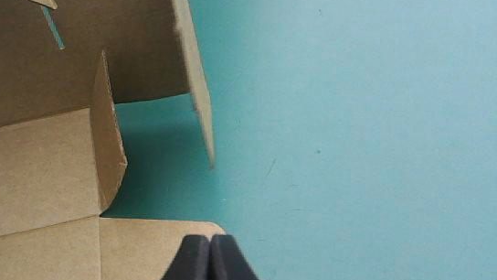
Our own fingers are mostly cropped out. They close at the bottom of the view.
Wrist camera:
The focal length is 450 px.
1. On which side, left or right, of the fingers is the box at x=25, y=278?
left
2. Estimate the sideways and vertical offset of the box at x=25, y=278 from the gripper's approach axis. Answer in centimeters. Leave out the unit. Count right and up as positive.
[-13.1, -13.2]
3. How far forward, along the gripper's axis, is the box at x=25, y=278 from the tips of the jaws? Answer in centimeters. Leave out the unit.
17.2
